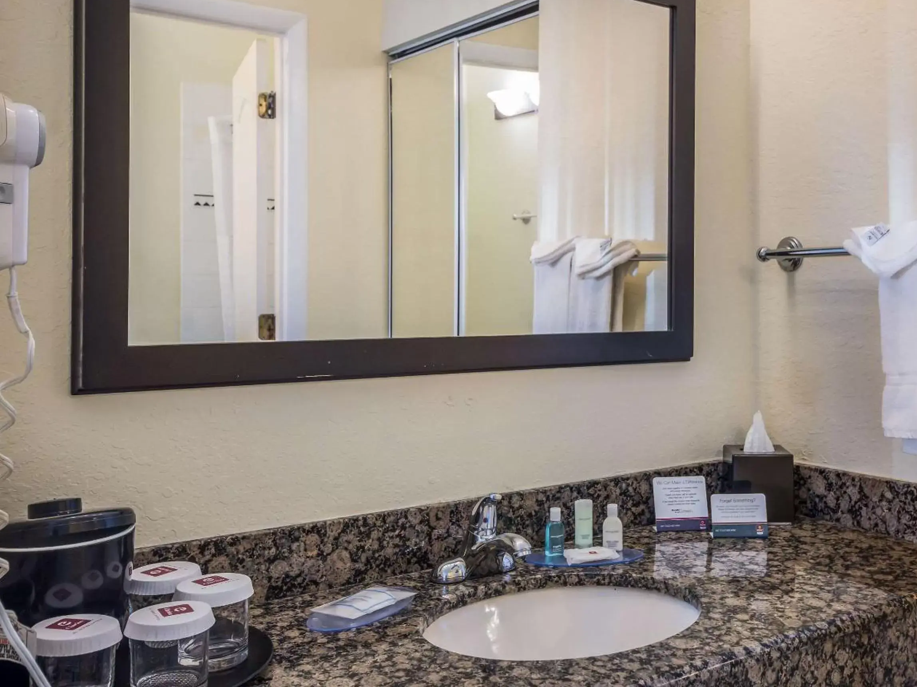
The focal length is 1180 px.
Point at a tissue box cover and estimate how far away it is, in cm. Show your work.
Location: (763, 478)
Edges: (723, 446), (794, 504)
Size in the image = √((794 - 723)² + (504 - 446)²) = 92 px
Actual size ≈ 15.6 cm
Depth = focal length · actual size / size in the image = 1180 · 15.6 / 92 = 200.1 cm
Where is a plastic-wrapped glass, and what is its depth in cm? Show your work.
Location: (225, 612)
Edges: (214, 573), (234, 665)
Size in the image = √((234 - 214)² + (665 - 573)²) = 94 px
Actual size ≈ 11.0 cm
Depth = focal length · actual size / size in the image = 1180 · 11.0 / 94 = 138.1 cm
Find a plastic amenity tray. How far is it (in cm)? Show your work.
Location: (562, 563)
Edges: (523, 561), (642, 557)
Size in the image = √((642 - 523)² + (561 - 557)²) = 119 px
Actual size ≈ 17.8 cm
Depth = focal length · actual size / size in the image = 1180 · 17.8 / 119 = 176.5 cm
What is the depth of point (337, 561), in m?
1.641
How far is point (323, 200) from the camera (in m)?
1.629
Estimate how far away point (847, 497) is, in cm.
197.9
